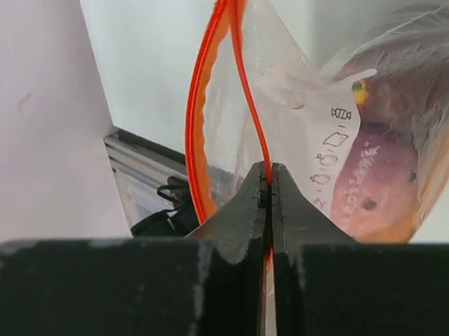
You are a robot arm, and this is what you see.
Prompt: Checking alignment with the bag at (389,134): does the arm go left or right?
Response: The answer is right.

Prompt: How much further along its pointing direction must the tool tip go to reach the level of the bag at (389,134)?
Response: Looks like 72 mm.

